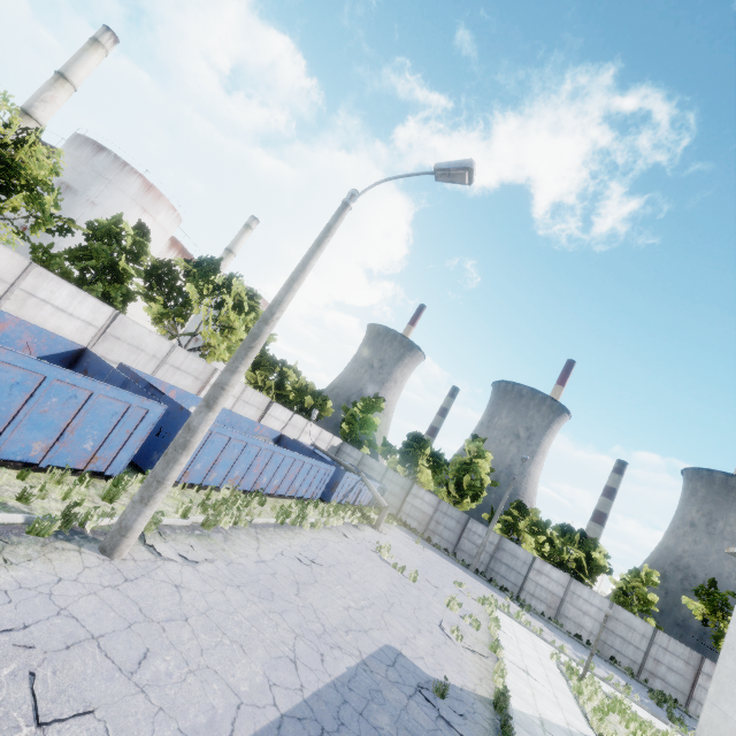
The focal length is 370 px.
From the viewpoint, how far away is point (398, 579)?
16.1 metres

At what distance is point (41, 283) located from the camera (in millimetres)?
12359

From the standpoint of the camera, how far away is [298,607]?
884 centimetres

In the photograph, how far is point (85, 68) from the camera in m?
34.2

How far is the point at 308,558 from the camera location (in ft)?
40.1

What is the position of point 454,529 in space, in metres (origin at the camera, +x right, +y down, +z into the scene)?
(7.78, 14.48, 32.97)

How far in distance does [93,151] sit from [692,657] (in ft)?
224

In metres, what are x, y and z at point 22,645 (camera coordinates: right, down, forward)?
(-4.06, 3.26, 4.32)

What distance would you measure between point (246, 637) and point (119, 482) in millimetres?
5264

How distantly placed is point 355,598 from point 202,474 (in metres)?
6.32

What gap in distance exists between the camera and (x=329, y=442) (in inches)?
1420

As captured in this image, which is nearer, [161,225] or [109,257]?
[109,257]

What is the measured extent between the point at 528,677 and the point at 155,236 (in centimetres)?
5143

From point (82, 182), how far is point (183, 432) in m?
45.0

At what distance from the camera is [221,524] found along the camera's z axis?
35.1 feet

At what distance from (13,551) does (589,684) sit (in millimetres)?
21638

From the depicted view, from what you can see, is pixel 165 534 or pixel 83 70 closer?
pixel 165 534

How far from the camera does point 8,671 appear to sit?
3.93 meters

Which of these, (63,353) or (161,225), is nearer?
(63,353)

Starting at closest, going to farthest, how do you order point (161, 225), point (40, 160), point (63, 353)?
1. point (63, 353)
2. point (40, 160)
3. point (161, 225)

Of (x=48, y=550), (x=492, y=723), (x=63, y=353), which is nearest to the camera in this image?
(x=48, y=550)

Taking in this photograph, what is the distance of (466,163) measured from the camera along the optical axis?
7734 mm

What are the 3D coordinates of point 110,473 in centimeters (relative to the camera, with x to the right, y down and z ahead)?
(-652, 267, 933)
